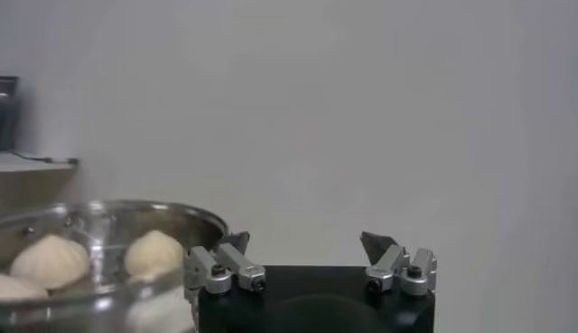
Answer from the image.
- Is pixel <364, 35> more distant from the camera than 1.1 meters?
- No
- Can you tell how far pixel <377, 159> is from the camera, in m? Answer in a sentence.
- Measured from the camera, pixel <377, 159> is 0.478 meters away.
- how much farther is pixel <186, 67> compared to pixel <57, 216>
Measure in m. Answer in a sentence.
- In this image, pixel <186, 67> is behind pixel <57, 216> by roughly 0.257 meters.
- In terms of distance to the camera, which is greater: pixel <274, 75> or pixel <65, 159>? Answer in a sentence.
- Of pixel <274, 75> and pixel <65, 159>, the one sitting further away is pixel <65, 159>.
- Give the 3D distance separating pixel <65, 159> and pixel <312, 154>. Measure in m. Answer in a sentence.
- The direct distance between pixel <65, 159> and pixel <312, 154> works out to 0.834 meters.
